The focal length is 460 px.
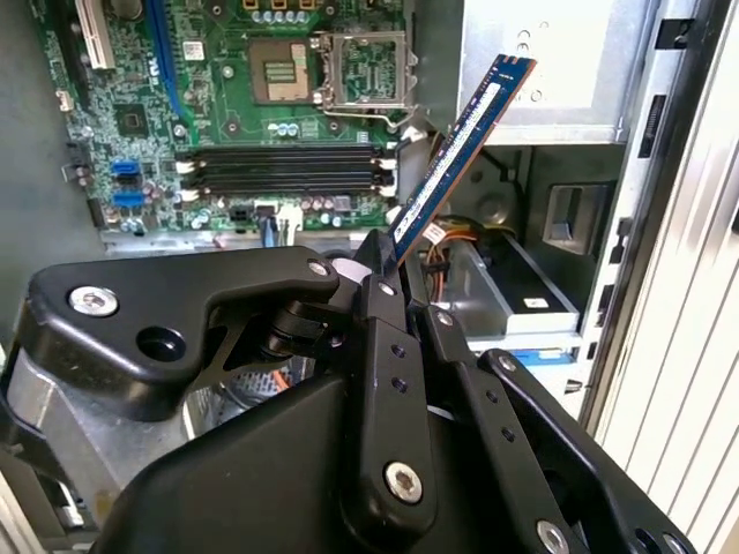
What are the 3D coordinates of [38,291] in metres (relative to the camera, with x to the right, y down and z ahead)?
(-0.049, 0.002, 0.067)

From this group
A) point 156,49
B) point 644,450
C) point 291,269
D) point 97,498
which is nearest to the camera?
point 97,498

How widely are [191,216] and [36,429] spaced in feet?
1.04

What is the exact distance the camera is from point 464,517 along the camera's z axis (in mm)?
72

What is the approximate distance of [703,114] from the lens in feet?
0.65

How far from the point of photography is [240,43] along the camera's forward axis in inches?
12.32

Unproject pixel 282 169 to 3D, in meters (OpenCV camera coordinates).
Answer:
(-0.066, -0.082, 0.348)

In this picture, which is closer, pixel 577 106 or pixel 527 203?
pixel 577 106

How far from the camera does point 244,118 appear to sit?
33.4cm

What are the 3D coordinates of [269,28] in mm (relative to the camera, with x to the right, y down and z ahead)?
(-67, -170, 310)

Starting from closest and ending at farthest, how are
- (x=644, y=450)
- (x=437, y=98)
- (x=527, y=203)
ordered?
(x=437, y=98)
(x=527, y=203)
(x=644, y=450)

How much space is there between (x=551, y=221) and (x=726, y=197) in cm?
28.5

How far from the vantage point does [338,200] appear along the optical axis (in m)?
0.36

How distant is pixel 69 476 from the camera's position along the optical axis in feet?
0.23

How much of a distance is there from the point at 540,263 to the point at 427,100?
0.464 feet

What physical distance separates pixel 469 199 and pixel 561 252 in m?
0.11

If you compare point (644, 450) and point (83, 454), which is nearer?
point (83, 454)

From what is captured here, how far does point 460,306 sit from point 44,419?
1.028ft

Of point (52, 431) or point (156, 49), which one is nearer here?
point (52, 431)

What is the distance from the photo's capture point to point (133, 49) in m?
0.31

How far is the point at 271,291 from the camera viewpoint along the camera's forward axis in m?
0.10

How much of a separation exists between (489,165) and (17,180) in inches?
13.06

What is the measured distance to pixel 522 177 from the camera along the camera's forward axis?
373mm
